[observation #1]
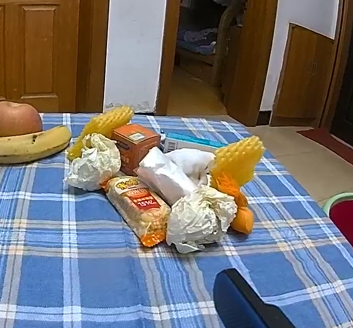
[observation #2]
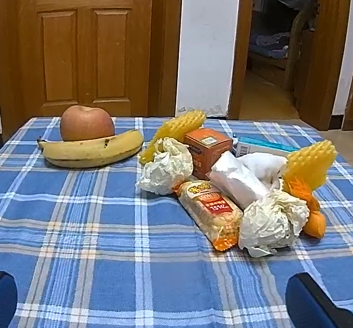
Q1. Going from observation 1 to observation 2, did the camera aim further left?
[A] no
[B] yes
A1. [B]

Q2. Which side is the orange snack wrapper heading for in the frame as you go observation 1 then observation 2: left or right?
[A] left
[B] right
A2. [B]

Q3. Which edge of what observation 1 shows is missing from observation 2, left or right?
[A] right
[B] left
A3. [A]

